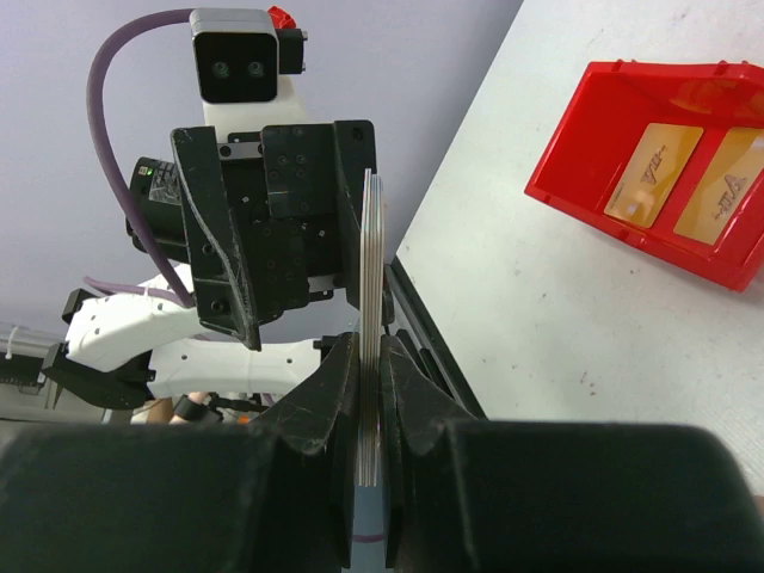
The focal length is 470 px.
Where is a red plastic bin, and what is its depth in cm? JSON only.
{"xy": [622, 96], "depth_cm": 38.8}
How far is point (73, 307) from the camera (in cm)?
48.0
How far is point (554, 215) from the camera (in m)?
0.49
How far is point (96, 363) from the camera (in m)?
0.47
